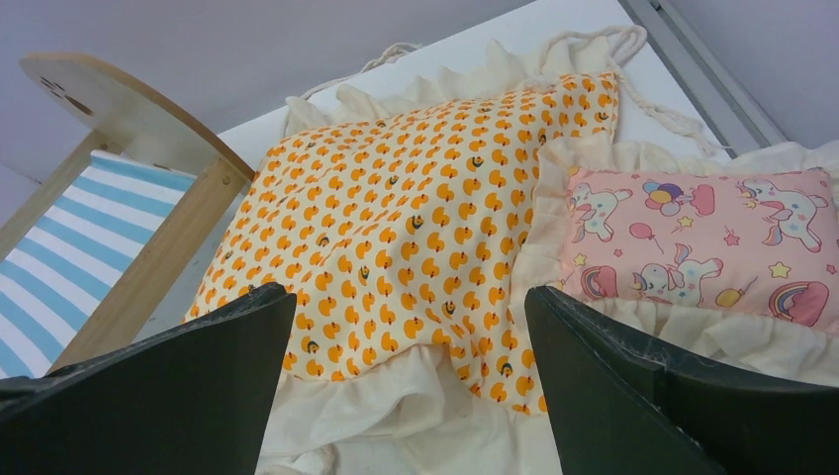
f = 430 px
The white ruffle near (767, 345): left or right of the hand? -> Looks like right.
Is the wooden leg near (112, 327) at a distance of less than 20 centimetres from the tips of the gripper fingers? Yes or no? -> no
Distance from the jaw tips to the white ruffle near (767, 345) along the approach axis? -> 4.7 centimetres or so.
